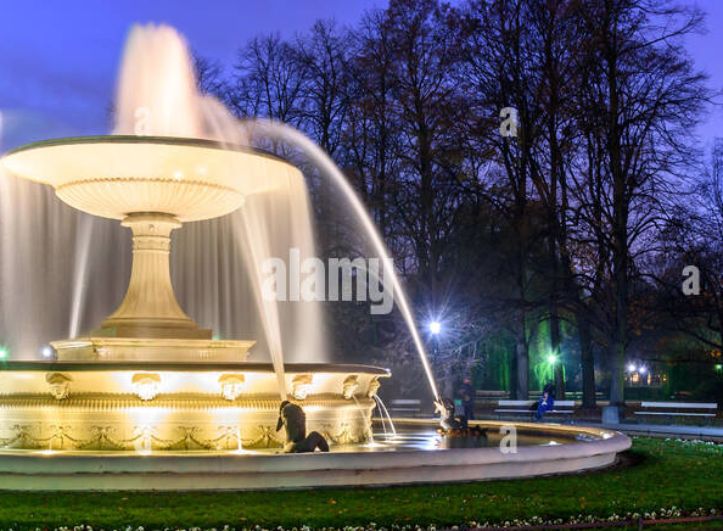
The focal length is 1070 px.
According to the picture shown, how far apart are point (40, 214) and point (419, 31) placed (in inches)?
599

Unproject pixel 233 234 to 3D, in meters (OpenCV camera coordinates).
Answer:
(-4.78, -1.14, 39.79)

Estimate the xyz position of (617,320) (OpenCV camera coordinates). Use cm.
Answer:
(861, 188, 3628)

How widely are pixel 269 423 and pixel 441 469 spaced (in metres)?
3.60

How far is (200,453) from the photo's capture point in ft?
51.3

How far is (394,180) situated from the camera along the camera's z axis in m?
38.6

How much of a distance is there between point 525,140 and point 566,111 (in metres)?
1.82

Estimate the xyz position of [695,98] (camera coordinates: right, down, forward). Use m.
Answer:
(11.20, -5.58, 36.81)

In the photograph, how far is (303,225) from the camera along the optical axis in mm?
26235

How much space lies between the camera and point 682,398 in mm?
44329

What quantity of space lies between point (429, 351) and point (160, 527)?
2808 centimetres

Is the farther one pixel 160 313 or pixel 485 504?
pixel 160 313

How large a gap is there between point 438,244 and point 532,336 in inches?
873

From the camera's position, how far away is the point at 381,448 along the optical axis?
18797mm

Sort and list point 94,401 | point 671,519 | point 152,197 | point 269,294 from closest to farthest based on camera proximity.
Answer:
point 671,519
point 94,401
point 152,197
point 269,294

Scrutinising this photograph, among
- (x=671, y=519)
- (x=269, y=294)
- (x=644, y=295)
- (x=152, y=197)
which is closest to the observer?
(x=671, y=519)

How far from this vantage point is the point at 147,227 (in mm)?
19697

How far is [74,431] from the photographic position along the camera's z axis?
1602 cm

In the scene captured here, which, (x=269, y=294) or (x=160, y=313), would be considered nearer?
(x=160, y=313)

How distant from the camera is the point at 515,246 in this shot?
37256 millimetres

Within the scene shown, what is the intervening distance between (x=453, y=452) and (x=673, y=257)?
3072 cm

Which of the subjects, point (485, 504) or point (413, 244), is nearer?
point (485, 504)

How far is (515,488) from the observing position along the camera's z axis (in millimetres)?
14098
